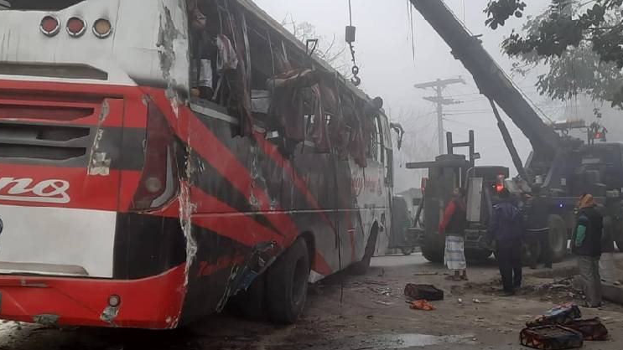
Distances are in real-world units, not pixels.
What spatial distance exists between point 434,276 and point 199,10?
8.53 metres

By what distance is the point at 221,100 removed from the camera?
4606 millimetres

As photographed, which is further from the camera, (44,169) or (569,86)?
(569,86)

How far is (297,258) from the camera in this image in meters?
6.43

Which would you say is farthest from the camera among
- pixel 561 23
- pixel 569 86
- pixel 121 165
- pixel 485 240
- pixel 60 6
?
pixel 569 86

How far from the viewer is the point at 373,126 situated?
10.6 m

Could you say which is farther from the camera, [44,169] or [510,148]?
[510,148]

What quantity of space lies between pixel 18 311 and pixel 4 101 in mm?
1300

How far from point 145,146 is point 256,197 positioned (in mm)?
1670

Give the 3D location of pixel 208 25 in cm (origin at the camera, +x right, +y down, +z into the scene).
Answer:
(-82, -119, 467)

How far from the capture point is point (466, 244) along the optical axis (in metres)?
12.4

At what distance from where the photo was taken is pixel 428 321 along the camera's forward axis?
7.17 m

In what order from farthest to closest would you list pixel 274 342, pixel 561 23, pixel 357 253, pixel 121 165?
pixel 357 253 > pixel 561 23 > pixel 274 342 > pixel 121 165

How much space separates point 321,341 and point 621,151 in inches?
452

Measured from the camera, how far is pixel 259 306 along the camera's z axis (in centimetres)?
635

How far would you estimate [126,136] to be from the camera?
143 inches

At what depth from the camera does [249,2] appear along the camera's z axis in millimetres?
5386

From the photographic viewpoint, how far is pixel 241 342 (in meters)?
5.85

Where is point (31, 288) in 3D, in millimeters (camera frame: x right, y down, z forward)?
(-1694, 687, 3572)

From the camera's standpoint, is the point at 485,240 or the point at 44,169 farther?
the point at 485,240

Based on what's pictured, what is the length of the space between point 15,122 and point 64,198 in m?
0.60

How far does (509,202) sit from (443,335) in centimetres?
395

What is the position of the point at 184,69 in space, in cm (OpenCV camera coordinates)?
(-84, -71, 392)
